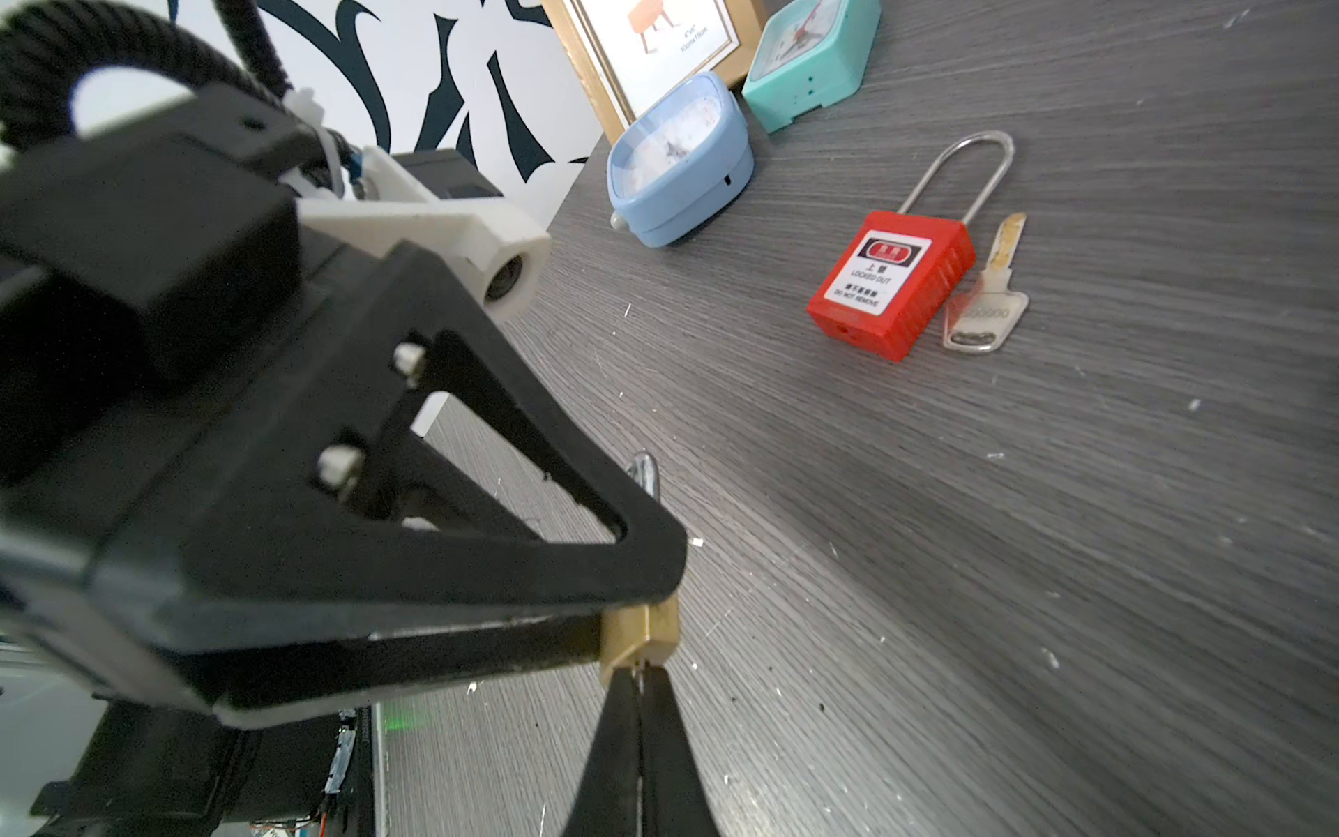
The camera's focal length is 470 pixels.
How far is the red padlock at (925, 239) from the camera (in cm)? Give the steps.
Physical span ~ 3.6 cm
Opposite edges: (886, 211), (966, 270)
Apparent span = sqrt((966 - 886)**2 + (270 - 211)**2) = 99 px
Distance from the camera = focal length * physical span / apparent span = 470 * 3.6 / 99 = 17.1 cm
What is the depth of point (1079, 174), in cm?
15.9
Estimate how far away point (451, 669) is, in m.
0.100
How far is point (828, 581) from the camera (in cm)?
16.5
